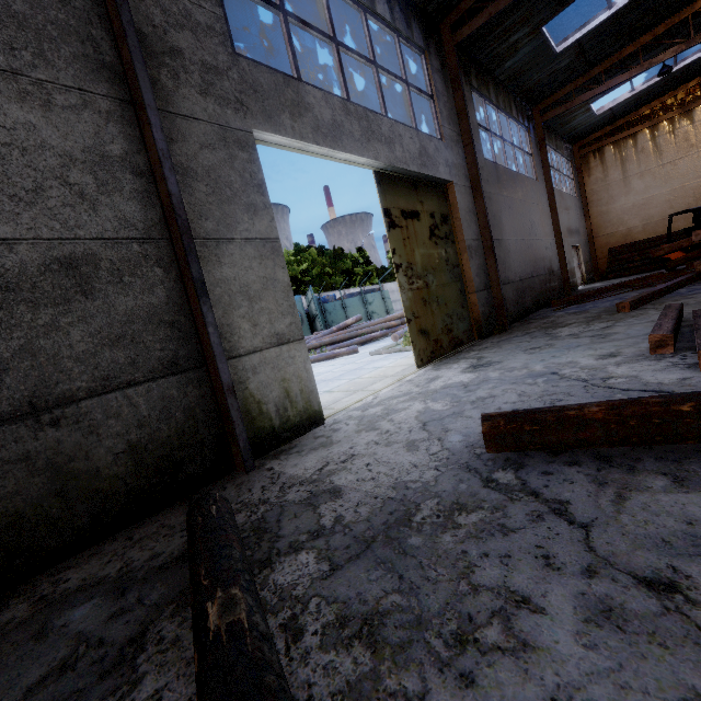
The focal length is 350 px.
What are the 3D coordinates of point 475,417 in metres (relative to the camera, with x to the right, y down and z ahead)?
(1.31, 0.71, 3.67)

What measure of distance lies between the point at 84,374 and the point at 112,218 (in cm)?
143

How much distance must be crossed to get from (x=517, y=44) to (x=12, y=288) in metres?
13.8

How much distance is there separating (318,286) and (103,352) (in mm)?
27305

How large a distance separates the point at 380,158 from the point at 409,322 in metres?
3.04

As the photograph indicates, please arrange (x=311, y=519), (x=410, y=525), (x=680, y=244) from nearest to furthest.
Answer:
(x=410, y=525) < (x=311, y=519) < (x=680, y=244)

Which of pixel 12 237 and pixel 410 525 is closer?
pixel 410 525

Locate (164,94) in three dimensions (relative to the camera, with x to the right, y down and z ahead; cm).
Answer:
(-194, -267, 366)

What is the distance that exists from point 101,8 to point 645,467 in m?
5.89

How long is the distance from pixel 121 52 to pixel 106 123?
30.6 inches

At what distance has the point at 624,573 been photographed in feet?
4.91

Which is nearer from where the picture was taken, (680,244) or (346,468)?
(346,468)

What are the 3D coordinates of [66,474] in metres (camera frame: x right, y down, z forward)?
(-2.26, 0.99, 2.79)

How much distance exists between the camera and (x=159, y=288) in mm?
3430

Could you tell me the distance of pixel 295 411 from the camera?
4434 millimetres

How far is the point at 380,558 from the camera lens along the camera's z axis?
76.4 inches

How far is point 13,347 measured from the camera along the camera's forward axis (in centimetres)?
265

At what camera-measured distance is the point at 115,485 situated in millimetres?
3014

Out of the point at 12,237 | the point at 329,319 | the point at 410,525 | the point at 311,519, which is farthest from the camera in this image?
the point at 329,319

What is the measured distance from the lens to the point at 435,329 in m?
7.53

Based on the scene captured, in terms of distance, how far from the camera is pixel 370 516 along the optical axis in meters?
2.36

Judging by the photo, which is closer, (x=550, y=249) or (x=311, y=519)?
(x=311, y=519)

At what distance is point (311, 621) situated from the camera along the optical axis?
163 centimetres
